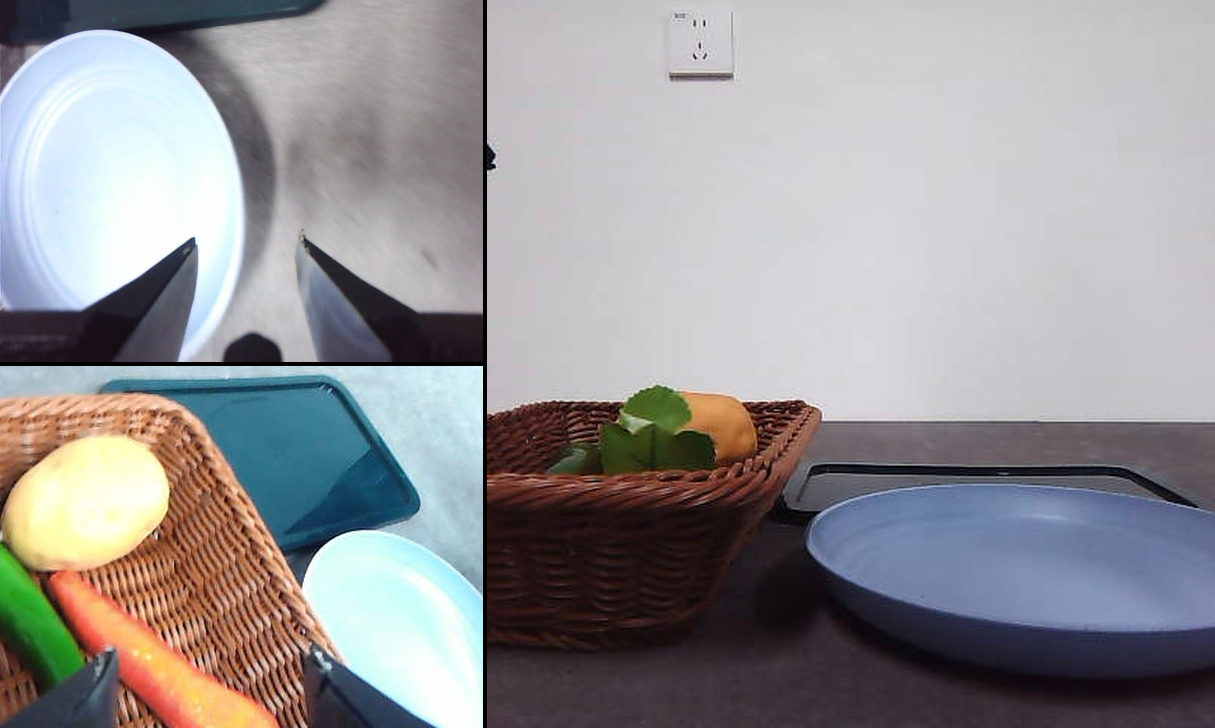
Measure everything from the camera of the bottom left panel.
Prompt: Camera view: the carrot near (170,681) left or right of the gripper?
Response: Left

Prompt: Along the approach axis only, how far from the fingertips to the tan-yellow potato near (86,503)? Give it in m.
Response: 0.155 m

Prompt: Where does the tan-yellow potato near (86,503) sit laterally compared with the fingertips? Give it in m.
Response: Left 0.061 m

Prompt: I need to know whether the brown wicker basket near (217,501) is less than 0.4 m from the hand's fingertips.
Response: Yep

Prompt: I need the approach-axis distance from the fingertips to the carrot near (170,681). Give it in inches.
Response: 4.8 in

